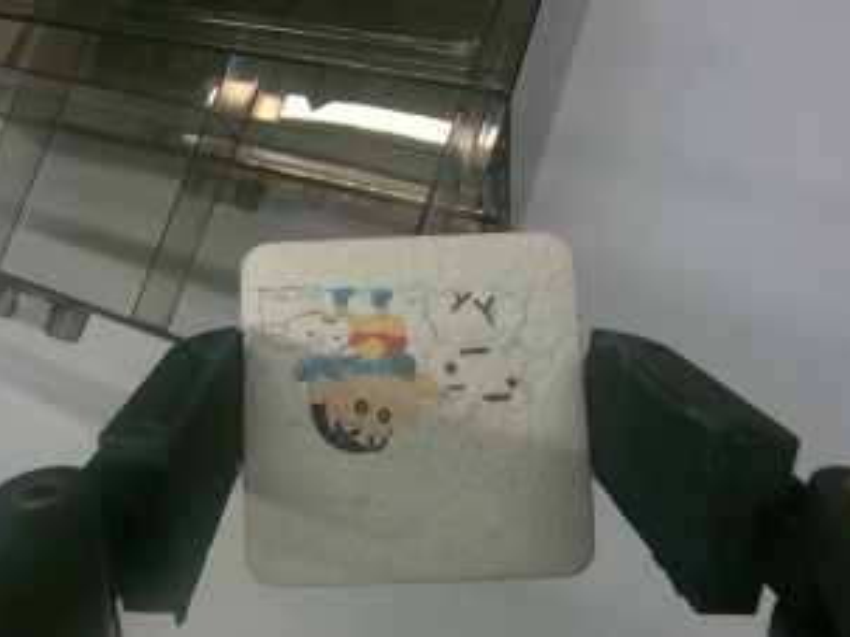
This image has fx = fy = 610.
Determine the physical width of the white square coaster.
Options: 48 millimetres | 101 millimetres
48 millimetres
